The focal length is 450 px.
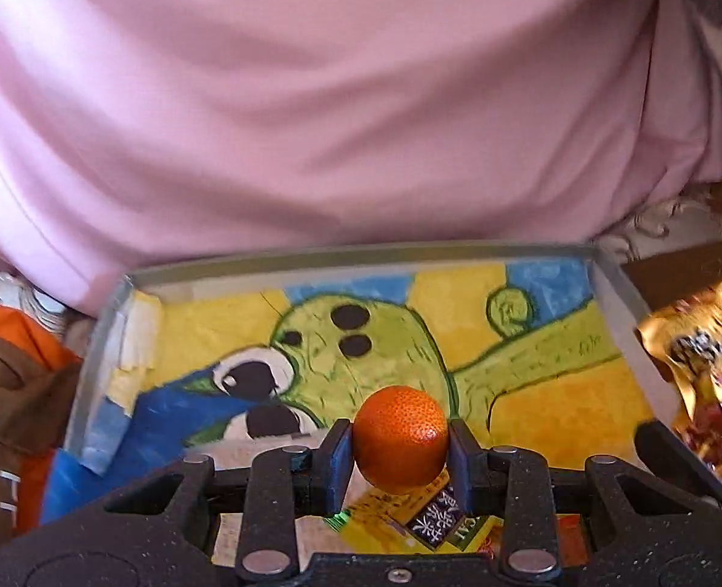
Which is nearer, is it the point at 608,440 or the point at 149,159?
the point at 608,440

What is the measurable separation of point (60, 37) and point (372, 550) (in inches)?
13.81

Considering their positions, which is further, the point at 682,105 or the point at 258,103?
the point at 682,105

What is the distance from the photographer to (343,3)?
0.263m

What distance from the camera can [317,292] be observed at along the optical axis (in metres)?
0.312

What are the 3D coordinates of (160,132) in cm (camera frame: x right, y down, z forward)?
(-13.1, -10.5, 26.2)

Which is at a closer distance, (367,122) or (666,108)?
(367,122)

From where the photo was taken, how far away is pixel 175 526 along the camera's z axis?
0.067m

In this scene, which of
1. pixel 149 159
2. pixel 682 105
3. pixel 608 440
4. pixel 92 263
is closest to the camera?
pixel 608 440

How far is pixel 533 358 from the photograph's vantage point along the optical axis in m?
0.274

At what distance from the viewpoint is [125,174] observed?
27.0cm

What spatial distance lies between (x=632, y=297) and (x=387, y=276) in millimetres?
172

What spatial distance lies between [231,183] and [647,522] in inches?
11.12

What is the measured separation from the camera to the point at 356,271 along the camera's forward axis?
1.026ft

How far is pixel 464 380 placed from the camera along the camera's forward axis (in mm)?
265

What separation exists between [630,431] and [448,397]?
11.6cm

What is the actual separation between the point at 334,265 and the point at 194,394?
0.412 feet

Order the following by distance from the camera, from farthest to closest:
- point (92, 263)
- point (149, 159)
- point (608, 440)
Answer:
1. point (92, 263)
2. point (149, 159)
3. point (608, 440)

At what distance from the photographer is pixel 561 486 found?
0.088 m

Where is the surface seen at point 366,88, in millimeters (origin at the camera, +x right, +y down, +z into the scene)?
(2, -136, 281)

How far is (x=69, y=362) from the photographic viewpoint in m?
0.265

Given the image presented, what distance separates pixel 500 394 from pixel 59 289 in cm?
31.3

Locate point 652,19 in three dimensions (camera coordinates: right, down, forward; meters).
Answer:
(0.278, -0.281, 0.320)
